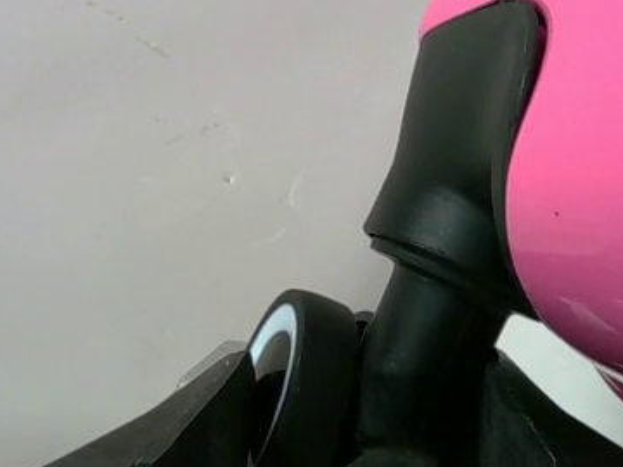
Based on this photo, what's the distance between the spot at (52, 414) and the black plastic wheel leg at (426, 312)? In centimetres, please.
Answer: 61.2 centimetres
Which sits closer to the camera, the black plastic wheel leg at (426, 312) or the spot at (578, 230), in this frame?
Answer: the spot at (578, 230)
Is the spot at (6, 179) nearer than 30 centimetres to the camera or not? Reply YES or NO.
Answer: NO
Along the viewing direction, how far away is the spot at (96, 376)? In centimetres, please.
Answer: 65.9 centimetres
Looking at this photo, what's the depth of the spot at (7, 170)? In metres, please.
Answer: 0.617 metres
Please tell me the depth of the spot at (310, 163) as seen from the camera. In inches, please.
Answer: 26.2 inches
